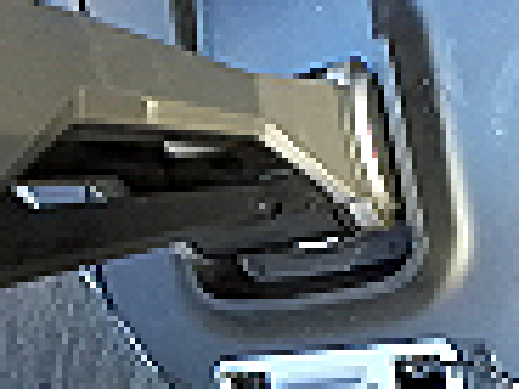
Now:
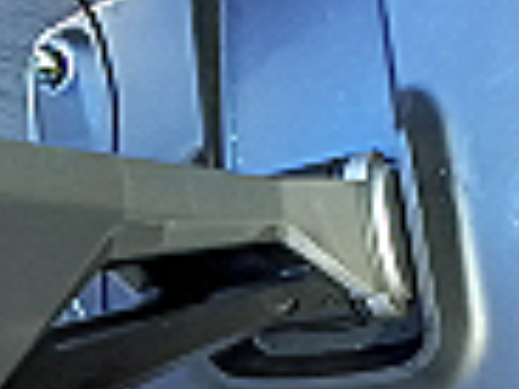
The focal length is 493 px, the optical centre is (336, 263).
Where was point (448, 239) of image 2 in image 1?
[432, 149]
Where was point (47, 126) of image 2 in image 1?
hidden
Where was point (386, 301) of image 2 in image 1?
[369, 208]
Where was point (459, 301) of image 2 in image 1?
[444, 211]
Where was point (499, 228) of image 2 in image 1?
[483, 136]
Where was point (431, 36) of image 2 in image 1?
out of view
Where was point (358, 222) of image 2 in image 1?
[339, 127]
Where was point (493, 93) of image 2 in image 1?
out of view
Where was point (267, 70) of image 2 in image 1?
out of view
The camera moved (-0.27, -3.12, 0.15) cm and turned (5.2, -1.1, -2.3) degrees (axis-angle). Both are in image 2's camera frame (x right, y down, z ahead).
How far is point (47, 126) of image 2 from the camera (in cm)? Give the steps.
Same point in image 1: hidden, so can't triangulate
Depth by eye: about 55.5 cm
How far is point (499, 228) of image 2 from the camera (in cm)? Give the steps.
Same point in image 1: (483, 136)
Lens distortion: small
With the camera's turn undone = (483, 136) rotated by (-5.2, 1.1, 2.3) degrees = (495, 188)
Shift in y = 188 - 228 = -40 px
Pixels from centre = 188 - 263 = -75 px
Depth = (focal length * move down - pixels from centre * move ahead) / shift = (493 * (-3.12) - (-75) * 0.15) / (-40) = (-1538.16 - (-11.25)) / (-40) = -1526.91 / (-40) = 38.2 cm
